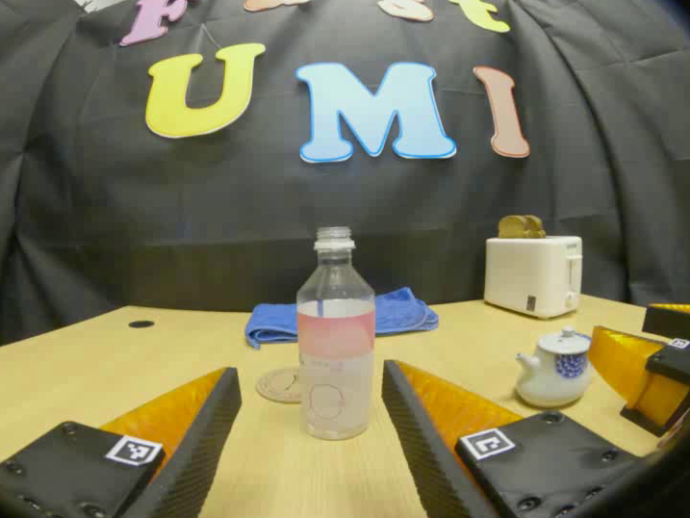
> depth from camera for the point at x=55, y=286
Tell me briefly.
Estimated at 0.60 m.
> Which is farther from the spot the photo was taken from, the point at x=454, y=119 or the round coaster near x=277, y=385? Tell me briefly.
The farther one is the point at x=454, y=119.
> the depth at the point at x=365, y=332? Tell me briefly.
Looks like 0.23 m.
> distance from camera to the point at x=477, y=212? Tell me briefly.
About 0.72 m from the camera.
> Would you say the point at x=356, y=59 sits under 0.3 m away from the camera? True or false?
false
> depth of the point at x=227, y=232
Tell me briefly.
0.67 m.
